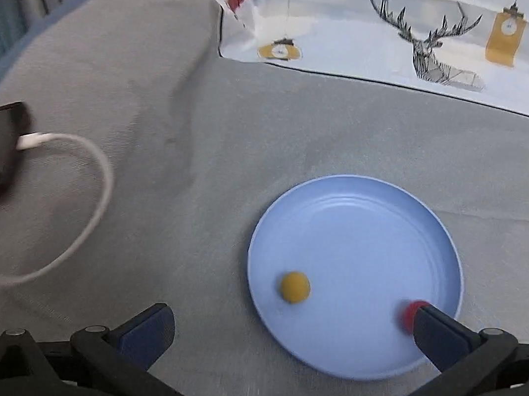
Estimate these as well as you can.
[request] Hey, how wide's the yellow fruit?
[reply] Somewhere near 1.1 inches.
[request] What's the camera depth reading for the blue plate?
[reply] Its depth is about 13.9 inches.
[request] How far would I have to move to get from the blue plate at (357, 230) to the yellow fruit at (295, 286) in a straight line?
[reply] It comes to 3.6 inches.
